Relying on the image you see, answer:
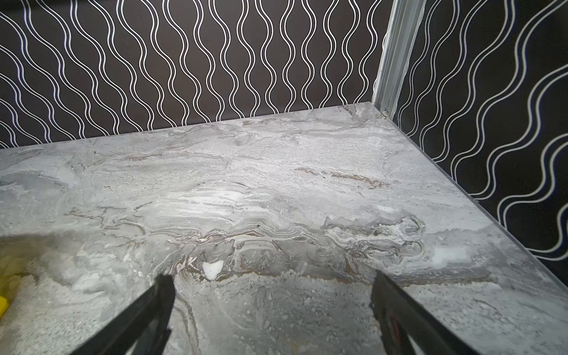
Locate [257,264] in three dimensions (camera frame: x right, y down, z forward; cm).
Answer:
(-1.8, 8.5, 19.8)

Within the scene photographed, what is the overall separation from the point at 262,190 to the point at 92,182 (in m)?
0.280

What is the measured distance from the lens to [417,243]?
19.8 cm

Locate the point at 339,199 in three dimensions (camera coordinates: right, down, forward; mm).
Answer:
(80, 31, 247)

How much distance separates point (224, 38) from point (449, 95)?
39.6cm

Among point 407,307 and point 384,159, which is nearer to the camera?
point 407,307

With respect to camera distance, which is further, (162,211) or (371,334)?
(162,211)

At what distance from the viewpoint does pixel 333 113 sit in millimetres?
405

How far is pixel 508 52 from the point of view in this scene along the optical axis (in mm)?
225

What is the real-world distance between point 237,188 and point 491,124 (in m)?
0.337

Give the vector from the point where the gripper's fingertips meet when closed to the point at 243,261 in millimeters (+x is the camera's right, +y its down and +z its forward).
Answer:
(-31, 34, 107)

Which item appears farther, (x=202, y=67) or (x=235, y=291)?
(x=202, y=67)

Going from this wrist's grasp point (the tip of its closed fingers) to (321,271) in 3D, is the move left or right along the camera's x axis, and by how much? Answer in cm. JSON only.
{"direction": "right", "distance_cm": 4.5}

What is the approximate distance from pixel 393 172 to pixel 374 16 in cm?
29.1

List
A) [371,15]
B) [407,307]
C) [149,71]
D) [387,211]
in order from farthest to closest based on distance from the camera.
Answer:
[149,71]
[371,15]
[387,211]
[407,307]

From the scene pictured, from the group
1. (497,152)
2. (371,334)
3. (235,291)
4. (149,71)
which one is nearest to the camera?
(371,334)

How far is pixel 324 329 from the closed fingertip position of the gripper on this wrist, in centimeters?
9.8

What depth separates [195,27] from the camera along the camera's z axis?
36.8cm

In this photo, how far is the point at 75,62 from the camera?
1.277 ft

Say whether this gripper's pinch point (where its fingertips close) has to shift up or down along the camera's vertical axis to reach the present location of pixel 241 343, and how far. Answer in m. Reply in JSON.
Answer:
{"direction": "down", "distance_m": 0.074}

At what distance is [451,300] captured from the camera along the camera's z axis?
0.162m

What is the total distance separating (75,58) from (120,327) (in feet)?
1.749

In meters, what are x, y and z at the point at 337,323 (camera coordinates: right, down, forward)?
(0.050, 0.112, 0.158)

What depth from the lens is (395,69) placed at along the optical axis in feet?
1.326

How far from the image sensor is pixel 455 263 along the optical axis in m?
0.181

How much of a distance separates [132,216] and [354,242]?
0.273 meters

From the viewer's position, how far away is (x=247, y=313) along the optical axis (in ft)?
0.554
